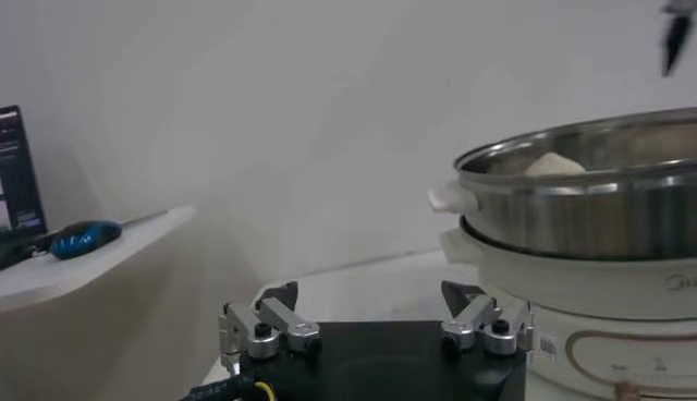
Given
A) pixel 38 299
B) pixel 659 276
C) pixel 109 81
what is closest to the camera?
pixel 659 276

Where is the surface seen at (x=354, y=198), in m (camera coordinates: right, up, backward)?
(0.005, 0.010, -0.732)

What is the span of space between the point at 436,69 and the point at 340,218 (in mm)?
343

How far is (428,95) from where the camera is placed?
0.676 m

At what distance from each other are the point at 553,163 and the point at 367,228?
0.388 m

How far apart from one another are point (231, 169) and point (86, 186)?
12.65 inches

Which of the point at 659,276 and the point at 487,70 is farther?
the point at 487,70

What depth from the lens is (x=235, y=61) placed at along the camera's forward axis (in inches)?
26.80

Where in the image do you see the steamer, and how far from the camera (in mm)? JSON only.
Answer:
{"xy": [588, 219], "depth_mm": 281}

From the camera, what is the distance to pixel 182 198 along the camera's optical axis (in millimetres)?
750

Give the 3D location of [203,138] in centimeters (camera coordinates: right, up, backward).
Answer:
(-30.0, 13.1, -71.8)

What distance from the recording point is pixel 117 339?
0.841 m

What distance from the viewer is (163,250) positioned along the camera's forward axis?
2.561 ft

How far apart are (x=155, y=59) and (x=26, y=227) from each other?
39.4cm

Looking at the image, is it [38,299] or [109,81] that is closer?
[38,299]

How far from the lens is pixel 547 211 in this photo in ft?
0.984

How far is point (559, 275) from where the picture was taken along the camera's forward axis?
1.018 ft

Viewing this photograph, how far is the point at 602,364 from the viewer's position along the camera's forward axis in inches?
12.05
